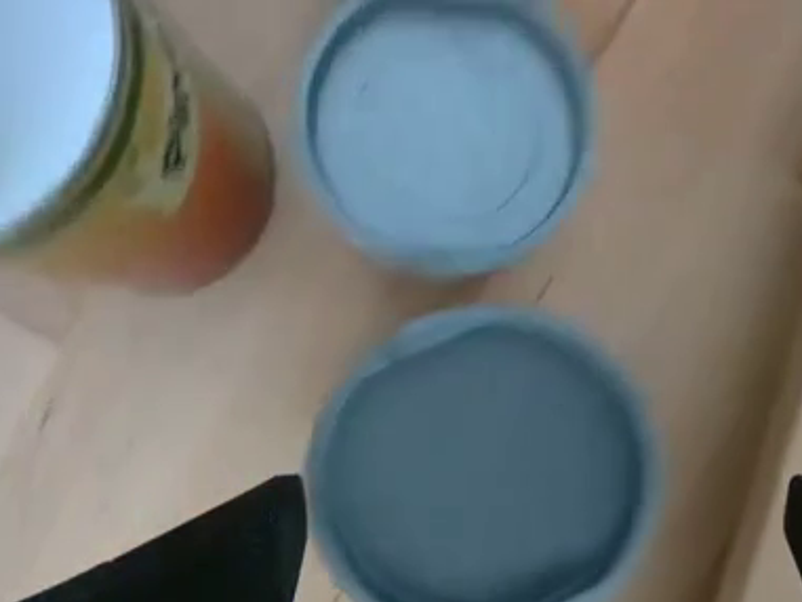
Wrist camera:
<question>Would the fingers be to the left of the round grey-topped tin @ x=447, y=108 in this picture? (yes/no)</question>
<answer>no</answer>
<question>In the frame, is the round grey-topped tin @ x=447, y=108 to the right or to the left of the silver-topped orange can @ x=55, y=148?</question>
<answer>right</answer>
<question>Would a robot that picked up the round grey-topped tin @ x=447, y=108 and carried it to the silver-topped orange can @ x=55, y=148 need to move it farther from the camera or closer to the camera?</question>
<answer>closer</answer>
